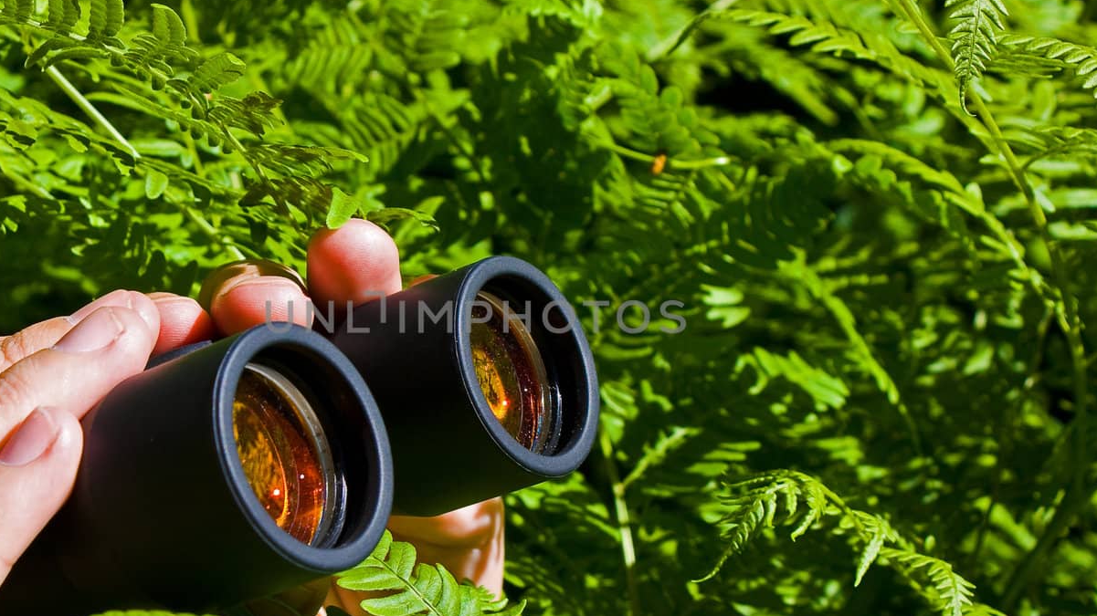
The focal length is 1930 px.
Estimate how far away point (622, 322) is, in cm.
59.6
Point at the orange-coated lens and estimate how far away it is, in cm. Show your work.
Location: (284, 453)
Edges: (253, 365), (315, 541)
Span in the image = sqrt((315 - 253)**2 + (541 - 365)**2) = 187 px
Physical span ~ 4.2 cm
Distance = focal length * physical span / span in the image = 1930 * 4.2 / 187 = 43.3 cm
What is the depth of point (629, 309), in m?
0.61
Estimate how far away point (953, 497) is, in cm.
63.2
